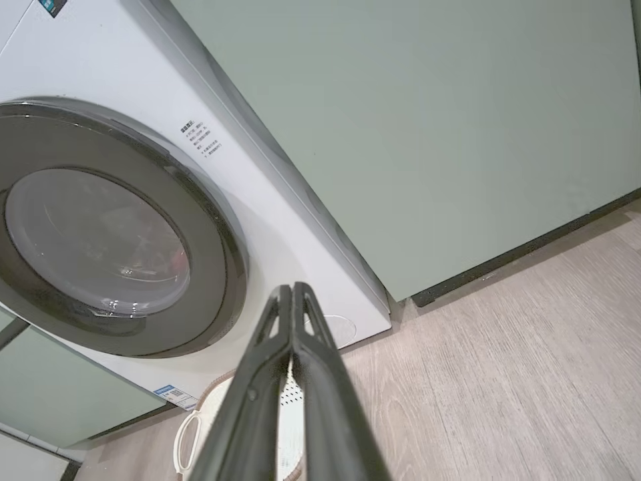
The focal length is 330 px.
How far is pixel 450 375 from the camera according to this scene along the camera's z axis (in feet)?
1.80

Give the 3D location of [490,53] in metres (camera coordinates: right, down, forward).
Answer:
(0.192, -0.211, 0.380)

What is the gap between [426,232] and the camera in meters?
0.52

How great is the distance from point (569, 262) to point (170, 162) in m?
0.65

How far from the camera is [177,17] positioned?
0.34 m

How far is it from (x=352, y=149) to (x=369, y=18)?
145mm

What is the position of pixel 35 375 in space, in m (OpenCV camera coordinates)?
(-0.695, 0.332, 0.714)

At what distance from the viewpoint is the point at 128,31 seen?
32.6 centimetres

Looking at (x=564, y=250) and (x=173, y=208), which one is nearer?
(x=173, y=208)

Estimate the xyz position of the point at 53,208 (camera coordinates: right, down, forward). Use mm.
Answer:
(-423, -51, 472)

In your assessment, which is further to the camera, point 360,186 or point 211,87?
point 360,186

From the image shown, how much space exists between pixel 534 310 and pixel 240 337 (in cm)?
51.8

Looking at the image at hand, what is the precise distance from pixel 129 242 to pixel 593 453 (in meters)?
0.70

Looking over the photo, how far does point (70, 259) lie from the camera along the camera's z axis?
542mm

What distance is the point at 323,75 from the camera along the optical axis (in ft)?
1.23

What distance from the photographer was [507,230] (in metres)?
0.53

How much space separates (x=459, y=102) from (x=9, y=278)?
74.5 cm

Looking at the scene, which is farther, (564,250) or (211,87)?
(564,250)

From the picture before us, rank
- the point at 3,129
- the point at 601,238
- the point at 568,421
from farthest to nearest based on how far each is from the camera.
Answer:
the point at 601,238 → the point at 568,421 → the point at 3,129

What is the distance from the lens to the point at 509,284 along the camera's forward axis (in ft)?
1.99

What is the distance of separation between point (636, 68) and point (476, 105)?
194 millimetres

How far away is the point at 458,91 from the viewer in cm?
40.1

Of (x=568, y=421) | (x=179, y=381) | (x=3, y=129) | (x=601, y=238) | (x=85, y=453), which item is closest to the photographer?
(x=3, y=129)
